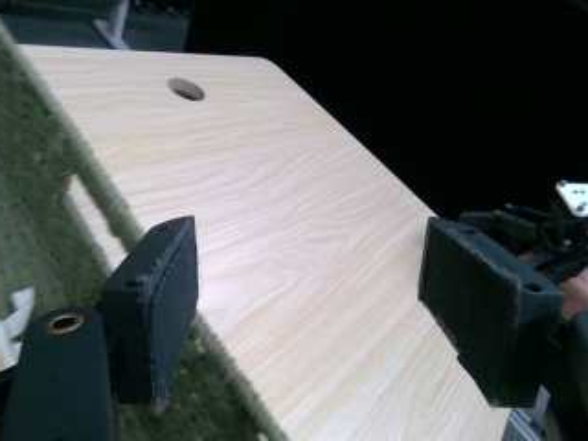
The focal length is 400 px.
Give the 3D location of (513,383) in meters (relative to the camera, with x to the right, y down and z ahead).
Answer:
(0.040, 0.030, 0.074)

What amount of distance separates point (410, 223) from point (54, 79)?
470mm

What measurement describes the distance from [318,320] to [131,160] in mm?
231

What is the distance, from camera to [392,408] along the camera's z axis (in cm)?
32.9

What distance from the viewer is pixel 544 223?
488 mm

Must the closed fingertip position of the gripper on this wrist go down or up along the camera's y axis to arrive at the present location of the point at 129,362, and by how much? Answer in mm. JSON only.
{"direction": "down", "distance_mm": 19}

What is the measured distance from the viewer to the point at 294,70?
153.3cm

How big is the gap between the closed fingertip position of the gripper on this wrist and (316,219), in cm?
34.9

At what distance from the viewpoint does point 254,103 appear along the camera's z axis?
1.908ft

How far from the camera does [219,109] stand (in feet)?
1.71

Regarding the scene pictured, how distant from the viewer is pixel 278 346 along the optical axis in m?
0.31

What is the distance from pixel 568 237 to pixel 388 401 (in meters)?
0.28

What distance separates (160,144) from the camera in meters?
0.41

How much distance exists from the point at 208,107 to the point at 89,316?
0.48 metres

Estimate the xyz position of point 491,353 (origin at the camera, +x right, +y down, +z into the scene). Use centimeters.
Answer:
(3.7, 2.5, 7.6)

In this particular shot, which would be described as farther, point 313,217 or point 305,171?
point 305,171

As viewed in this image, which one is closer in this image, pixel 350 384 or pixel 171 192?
pixel 350 384

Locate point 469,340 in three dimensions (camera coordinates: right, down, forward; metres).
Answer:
(0.036, 0.025, 0.083)

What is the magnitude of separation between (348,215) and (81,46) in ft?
5.70

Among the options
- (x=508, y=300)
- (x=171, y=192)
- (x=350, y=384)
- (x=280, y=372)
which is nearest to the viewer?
(x=508, y=300)

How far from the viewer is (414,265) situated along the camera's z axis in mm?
498

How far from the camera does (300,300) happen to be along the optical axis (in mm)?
360

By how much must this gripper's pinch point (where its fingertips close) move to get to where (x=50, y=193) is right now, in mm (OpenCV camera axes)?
(-152, -23, 119)

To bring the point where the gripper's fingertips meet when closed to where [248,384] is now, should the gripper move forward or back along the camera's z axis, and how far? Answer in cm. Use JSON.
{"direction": "forward", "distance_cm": 3.9}

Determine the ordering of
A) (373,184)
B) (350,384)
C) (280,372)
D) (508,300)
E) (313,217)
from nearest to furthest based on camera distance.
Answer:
(508,300) → (280,372) → (350,384) → (313,217) → (373,184)

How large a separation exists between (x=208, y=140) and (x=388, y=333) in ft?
0.94

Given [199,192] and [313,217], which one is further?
[313,217]
